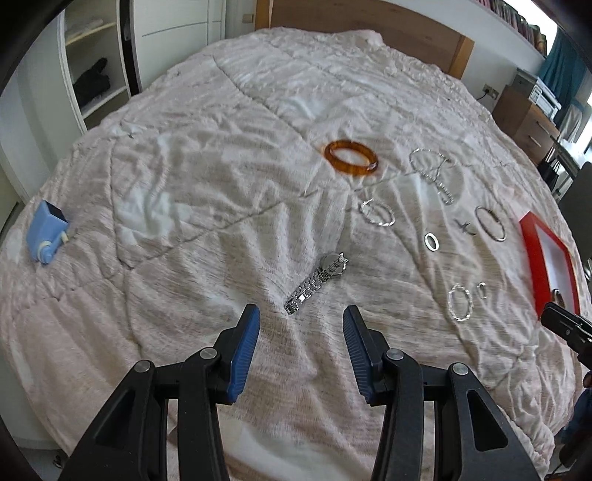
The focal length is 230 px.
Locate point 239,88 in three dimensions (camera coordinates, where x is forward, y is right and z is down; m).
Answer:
(0.409, -0.141, -0.371)

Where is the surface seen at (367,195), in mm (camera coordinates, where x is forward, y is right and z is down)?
(250, 78, -65)

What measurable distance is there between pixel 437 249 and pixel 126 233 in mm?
341

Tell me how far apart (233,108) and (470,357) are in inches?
19.86

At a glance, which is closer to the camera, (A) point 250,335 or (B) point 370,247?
(A) point 250,335

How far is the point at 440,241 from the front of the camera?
22.6cm

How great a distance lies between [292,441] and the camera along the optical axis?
12.1 centimetres

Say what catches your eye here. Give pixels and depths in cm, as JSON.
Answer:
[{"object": "silver link watch", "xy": [317, 282], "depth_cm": 19.6}, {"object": "bed", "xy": [185, 148], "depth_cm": 24.8}]

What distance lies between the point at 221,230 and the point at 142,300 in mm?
100

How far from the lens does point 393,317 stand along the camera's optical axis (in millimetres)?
188

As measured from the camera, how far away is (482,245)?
9.07 inches

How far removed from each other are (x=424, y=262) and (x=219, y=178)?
9.23 inches

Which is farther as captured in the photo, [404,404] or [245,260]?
[245,260]

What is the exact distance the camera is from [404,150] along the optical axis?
31.7cm

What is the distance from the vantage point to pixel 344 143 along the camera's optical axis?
30.2 cm

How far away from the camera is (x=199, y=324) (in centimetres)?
16.3

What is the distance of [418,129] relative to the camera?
1.247 feet

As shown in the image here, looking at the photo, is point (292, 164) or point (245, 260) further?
point (292, 164)
